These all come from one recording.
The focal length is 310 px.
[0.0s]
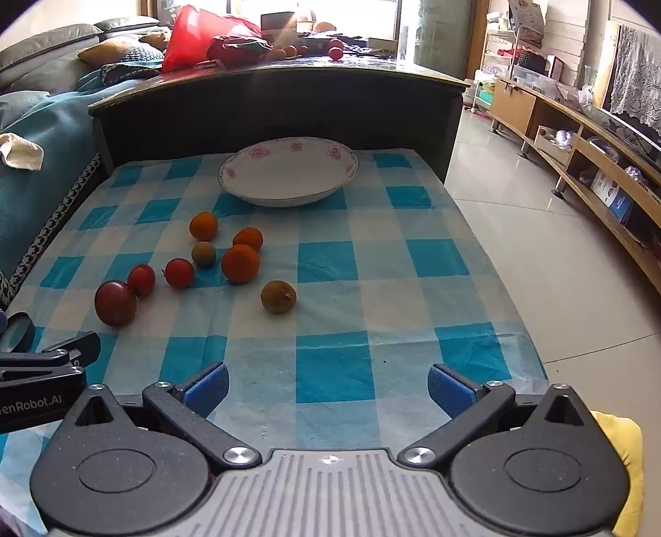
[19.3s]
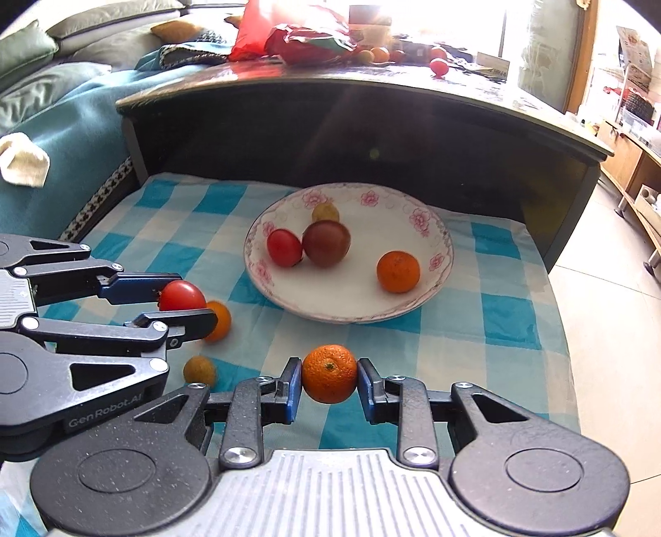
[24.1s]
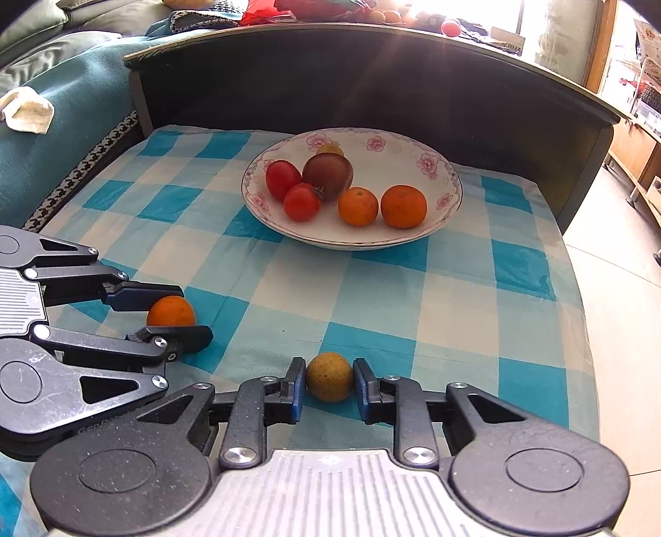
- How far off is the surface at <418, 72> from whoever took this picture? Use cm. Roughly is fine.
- about 24 centimeters
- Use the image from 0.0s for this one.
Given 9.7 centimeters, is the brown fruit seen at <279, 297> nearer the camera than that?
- no
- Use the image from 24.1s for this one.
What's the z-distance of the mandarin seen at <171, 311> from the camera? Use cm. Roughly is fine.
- about 16 centimeters
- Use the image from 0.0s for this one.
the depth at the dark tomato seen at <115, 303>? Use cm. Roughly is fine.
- about 21 centimeters
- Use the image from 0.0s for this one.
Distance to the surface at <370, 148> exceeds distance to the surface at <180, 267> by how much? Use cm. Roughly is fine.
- about 21 centimeters
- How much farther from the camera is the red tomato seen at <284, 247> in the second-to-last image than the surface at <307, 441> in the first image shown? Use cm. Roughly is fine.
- 7 centimeters
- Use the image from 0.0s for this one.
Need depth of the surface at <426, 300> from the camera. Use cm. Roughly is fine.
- about 26 centimeters
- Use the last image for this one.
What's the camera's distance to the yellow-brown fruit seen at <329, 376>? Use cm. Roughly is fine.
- about 13 centimeters
